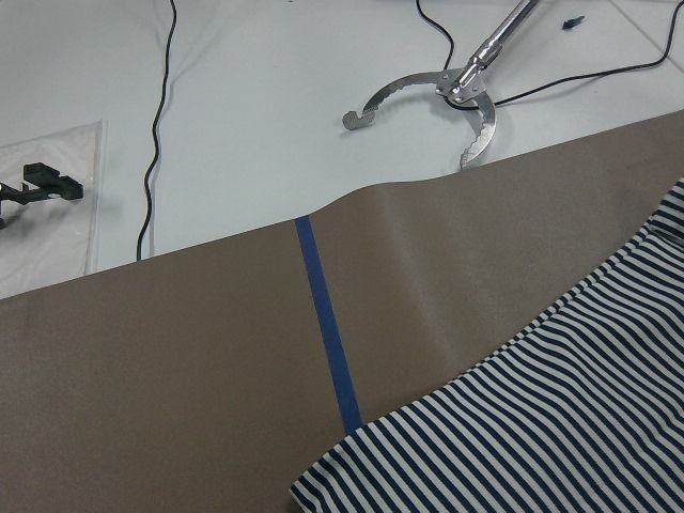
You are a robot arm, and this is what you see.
far object the surface at (135, 437) vs the surface at (45, 118):
surface at (45, 118)
which farther the surface at (594, 441) vs the surface at (279, 110):
surface at (279, 110)
distance from the surface at (135, 437) to the surface at (279, 110) (millimeters):
394
